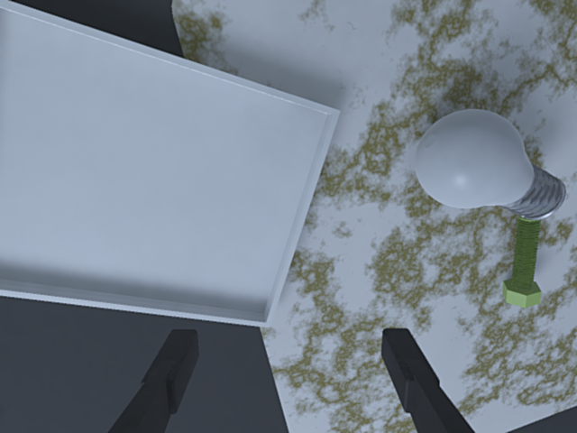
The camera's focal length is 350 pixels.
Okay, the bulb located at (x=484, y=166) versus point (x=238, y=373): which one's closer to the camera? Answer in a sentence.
Of the bulb located at (x=484, y=166) and point (x=238, y=373), the one in front from the camera's view is the bulb located at (x=484, y=166).
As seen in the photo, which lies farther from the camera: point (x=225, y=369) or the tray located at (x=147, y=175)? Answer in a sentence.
Of point (x=225, y=369) and the tray located at (x=147, y=175), the more remote from the camera is point (x=225, y=369).
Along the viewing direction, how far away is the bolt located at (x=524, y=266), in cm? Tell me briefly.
The depth of the bolt located at (x=524, y=266) is 21.7 cm.
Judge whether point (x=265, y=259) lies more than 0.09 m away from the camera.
yes
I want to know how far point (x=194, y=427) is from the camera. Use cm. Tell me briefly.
The depth of point (x=194, y=427) is 22.0 cm.
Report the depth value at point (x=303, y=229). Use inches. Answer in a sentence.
In this image, the depth of point (x=303, y=229) is roughly 7.5 in.
